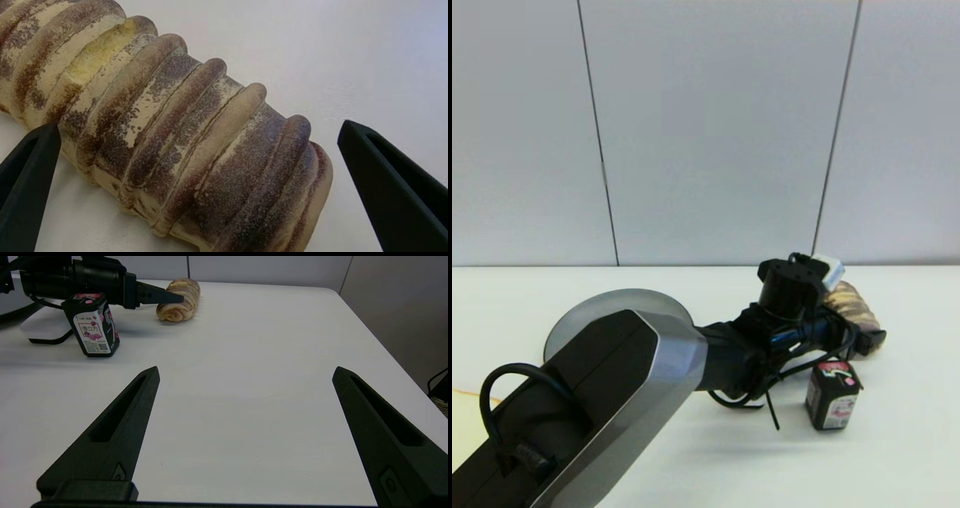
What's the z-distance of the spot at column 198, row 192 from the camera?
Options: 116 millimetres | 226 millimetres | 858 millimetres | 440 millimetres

116 millimetres

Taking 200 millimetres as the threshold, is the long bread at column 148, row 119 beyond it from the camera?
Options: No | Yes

No

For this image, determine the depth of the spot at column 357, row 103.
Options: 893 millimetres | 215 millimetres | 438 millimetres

215 millimetres

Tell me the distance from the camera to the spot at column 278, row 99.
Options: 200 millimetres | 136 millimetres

200 millimetres

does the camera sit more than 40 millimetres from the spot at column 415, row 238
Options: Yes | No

Yes

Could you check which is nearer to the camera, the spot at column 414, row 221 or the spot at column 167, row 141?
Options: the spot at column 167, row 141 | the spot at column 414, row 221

the spot at column 414, row 221

